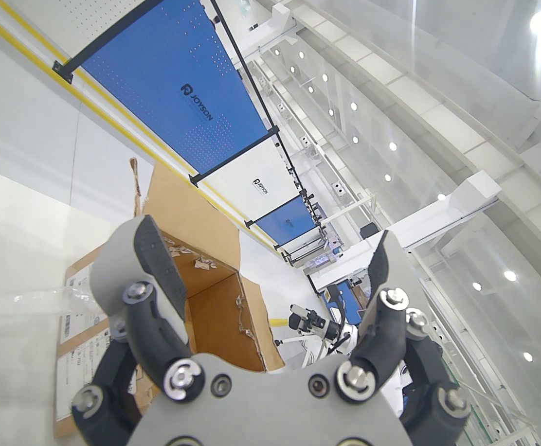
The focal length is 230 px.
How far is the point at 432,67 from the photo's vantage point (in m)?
6.759

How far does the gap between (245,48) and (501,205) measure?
10.274 m

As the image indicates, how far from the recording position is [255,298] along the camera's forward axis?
0.622m

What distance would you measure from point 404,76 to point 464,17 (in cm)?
211.0

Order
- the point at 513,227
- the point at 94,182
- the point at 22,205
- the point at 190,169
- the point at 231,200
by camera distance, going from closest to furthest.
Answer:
the point at 22,205
the point at 94,182
the point at 190,169
the point at 231,200
the point at 513,227

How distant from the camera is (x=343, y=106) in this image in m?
8.952

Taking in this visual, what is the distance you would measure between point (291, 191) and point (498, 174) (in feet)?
20.071

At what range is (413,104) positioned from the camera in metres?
6.879

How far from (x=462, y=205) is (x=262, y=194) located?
238.31 inches

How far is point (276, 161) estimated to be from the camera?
2.973 m

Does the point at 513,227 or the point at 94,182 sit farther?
the point at 513,227

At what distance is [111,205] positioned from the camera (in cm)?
134.7

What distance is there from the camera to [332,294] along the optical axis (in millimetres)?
663

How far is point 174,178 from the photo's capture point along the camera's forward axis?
436 millimetres

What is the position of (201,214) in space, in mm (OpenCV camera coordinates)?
(-145, -18, 492)

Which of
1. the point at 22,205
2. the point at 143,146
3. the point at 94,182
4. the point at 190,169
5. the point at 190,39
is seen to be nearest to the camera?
the point at 22,205

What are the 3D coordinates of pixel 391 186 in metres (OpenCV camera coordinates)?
(4.462, -1.361, 8.469)

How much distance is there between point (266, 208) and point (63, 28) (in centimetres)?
291.2

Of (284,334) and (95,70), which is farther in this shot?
(284,334)

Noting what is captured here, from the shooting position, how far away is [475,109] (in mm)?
6273

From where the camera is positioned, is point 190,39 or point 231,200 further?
point 231,200

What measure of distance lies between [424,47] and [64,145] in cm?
936.7

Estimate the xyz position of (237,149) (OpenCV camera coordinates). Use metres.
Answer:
(-0.370, -0.830, 2.593)
